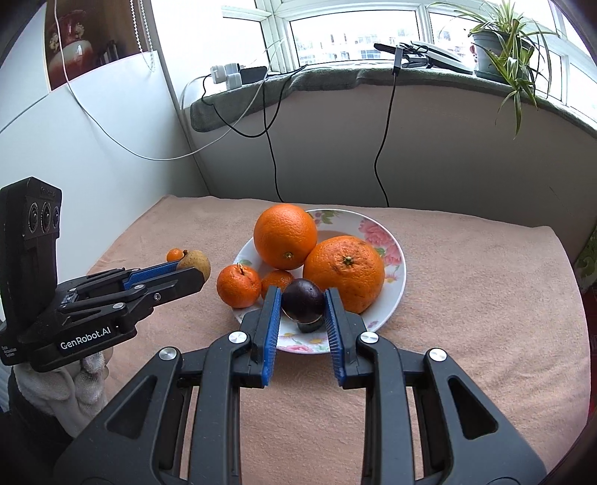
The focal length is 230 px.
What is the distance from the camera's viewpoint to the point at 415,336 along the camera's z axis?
0.574ft

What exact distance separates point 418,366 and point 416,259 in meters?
0.20

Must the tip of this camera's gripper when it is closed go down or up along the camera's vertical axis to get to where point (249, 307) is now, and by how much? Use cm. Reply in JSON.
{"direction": "down", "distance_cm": 3.1}

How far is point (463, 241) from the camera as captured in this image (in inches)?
9.37

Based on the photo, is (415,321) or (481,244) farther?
(481,244)

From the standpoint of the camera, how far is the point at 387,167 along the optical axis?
403mm

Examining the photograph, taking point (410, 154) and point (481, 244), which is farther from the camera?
point (410, 154)

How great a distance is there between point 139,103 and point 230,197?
37.5 cm

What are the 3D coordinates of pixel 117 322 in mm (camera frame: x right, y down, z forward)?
(-95, 45, 85)

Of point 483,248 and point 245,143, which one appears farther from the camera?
point 245,143

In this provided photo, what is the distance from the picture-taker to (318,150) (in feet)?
1.43

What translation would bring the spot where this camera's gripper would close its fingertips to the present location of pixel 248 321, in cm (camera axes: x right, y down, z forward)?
(-2.4, 0.1, -3.5)

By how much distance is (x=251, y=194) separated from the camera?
586 mm

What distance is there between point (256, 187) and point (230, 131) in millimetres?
156

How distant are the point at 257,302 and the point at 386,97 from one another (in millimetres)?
371

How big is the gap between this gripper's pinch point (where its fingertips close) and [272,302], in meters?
0.03

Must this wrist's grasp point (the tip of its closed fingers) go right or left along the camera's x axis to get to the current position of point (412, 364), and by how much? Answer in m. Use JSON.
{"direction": "right", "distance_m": 0.039}

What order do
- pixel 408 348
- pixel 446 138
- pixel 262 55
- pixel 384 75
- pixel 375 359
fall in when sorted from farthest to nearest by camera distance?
pixel 262 55 → pixel 446 138 → pixel 384 75 → pixel 408 348 → pixel 375 359

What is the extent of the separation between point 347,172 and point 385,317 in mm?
336

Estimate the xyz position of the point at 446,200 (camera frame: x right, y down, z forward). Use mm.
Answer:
(298, -70, 395)

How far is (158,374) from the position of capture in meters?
0.05

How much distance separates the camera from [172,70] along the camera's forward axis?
0.42 metres

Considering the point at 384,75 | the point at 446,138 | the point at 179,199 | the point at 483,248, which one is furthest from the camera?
the point at 179,199

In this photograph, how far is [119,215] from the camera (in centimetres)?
40.0

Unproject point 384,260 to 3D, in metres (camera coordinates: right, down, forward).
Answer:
(0.086, 0.025, 0.221)

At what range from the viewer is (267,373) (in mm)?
68

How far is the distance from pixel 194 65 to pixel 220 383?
2.425 ft
